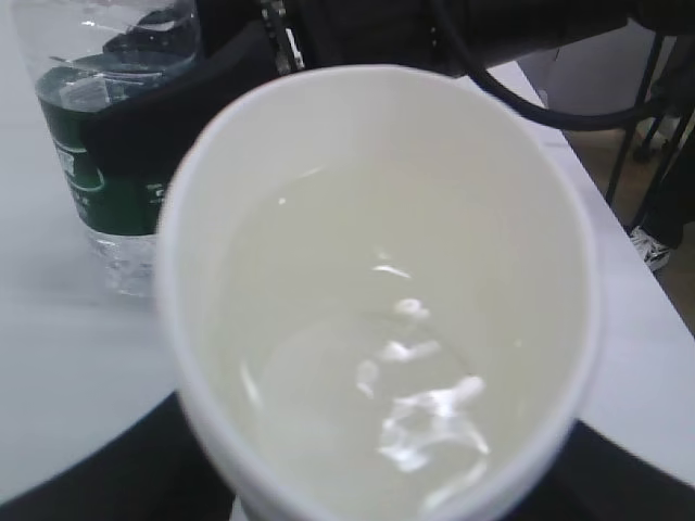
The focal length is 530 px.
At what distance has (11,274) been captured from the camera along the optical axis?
226 millimetres

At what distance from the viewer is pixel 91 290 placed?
22.4 centimetres

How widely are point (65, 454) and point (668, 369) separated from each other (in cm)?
22.8

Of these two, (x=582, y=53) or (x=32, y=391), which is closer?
(x=32, y=391)

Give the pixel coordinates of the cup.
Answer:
[218,175]

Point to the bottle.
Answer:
[117, 204]

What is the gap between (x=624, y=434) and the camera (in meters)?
0.20

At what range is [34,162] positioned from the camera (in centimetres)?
28.8

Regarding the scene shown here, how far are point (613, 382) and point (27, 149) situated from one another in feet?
1.02

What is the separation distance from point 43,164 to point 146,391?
162mm

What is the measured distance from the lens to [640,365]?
0.22 m

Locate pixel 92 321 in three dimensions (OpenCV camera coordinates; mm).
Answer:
(-100, 31, 212)

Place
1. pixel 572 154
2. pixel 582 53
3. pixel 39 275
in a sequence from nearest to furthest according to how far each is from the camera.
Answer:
pixel 39 275
pixel 572 154
pixel 582 53

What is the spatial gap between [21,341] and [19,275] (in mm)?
37

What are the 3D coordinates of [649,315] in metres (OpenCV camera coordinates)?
(0.138, 0.033, 0.245)

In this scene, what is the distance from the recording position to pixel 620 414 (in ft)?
0.67

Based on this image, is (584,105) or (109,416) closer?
(109,416)

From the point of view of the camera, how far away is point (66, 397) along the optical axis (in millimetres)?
186

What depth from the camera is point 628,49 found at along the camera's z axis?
1.43 meters
